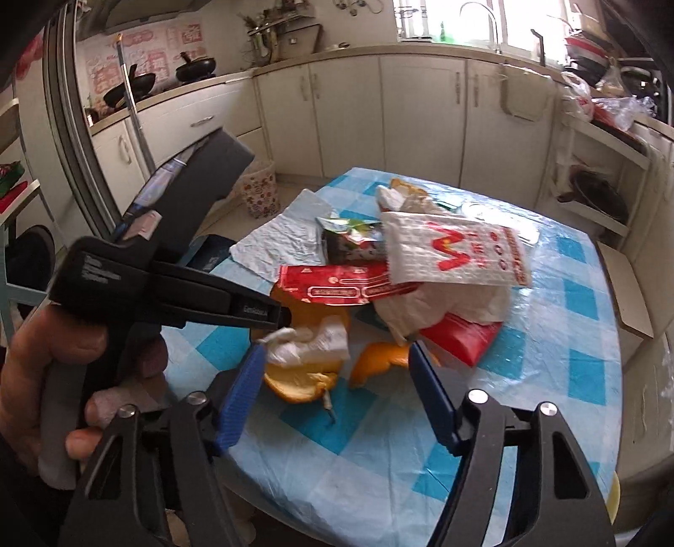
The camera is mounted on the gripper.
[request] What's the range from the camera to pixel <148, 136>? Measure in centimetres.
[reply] about 76.2 centimetres
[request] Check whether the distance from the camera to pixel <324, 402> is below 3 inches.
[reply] no
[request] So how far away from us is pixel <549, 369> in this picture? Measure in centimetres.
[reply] about 17.6 centimetres
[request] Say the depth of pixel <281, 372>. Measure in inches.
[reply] about 7.2 inches
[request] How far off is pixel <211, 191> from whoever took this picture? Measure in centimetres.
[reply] about 11.0 centimetres
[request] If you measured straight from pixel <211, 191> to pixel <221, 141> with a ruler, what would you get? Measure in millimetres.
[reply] about 29 millimetres
